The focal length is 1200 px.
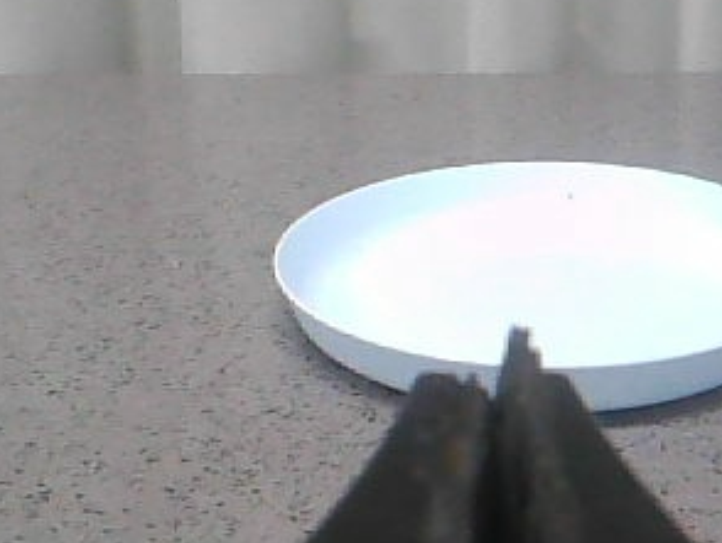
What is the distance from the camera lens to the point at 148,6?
767 mm

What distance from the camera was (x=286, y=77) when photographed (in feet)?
2.47

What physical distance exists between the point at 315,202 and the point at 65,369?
0.551 ft

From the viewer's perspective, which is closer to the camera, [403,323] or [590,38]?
[403,323]

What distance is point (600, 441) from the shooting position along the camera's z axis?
105 millimetres

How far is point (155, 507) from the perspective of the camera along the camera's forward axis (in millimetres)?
310

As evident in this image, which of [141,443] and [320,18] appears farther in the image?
[320,18]

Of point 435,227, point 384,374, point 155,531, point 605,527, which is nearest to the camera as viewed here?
point 605,527

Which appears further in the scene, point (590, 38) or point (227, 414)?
point (590, 38)

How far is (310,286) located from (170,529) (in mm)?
127

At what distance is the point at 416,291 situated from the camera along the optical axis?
1.393 feet

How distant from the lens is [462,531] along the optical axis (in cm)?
8.8

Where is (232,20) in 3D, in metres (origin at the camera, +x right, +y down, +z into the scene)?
(-0.079, -0.154, 0.743)

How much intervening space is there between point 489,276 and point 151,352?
12.1 cm

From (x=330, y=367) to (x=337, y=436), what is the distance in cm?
4.3

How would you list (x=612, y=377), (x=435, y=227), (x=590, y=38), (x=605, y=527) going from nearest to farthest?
(x=605, y=527) → (x=612, y=377) → (x=435, y=227) → (x=590, y=38)

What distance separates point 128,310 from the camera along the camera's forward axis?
0.42 metres

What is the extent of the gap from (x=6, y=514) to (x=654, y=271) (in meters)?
0.23

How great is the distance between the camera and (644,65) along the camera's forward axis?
74.0 cm

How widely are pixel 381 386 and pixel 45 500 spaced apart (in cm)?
9.8

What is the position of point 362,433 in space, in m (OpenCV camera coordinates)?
(0.001, 0.044, 0.337)

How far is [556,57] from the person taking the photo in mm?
740

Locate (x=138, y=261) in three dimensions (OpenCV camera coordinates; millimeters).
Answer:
(-83, -4, 468)
